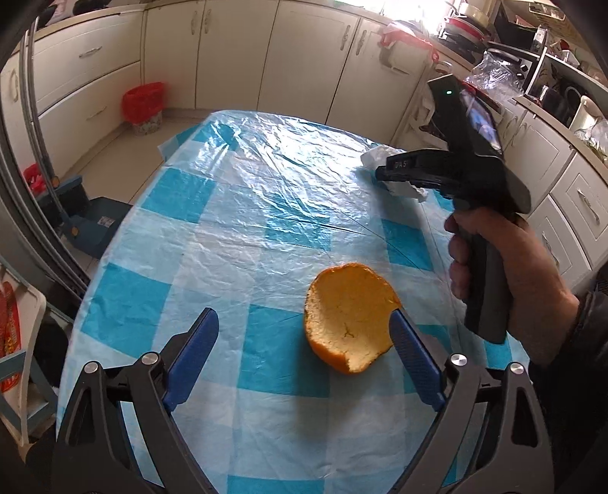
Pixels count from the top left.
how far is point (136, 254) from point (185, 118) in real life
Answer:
about 131.9 cm
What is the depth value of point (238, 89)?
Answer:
about 96.3 cm
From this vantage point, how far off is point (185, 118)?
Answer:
about 107.9 cm
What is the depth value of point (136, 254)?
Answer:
about 14.0 cm
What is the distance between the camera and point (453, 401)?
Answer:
about 4.8 cm
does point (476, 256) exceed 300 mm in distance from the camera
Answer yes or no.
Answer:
no
